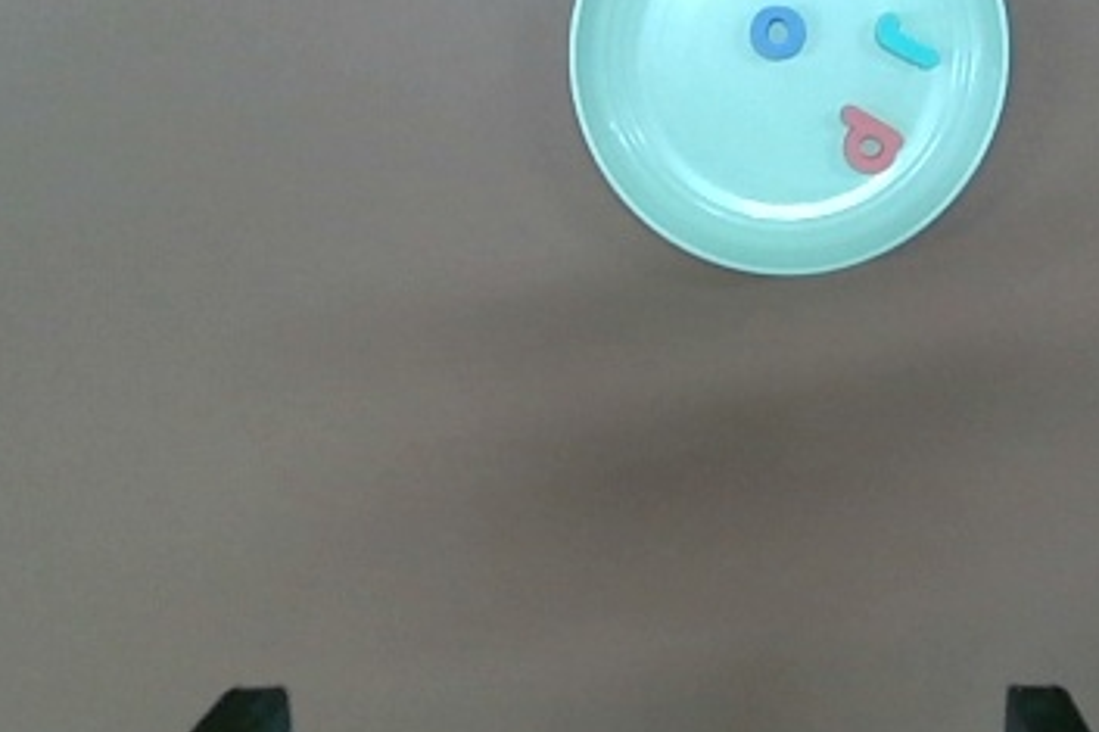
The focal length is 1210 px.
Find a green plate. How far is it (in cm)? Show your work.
Pixel: (792, 32)
Edges: (571, 52), (1007, 52)
Span in pixels = 1007 − 571 = 436 px
Actual span ≈ 19.6 cm
Distance from the camera = focal length × actual span / span in pixels = 1210 × 19.6 / 436 = 54.4 cm
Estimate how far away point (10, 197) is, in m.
0.58
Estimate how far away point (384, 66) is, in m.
0.57
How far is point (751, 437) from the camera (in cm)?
60.9
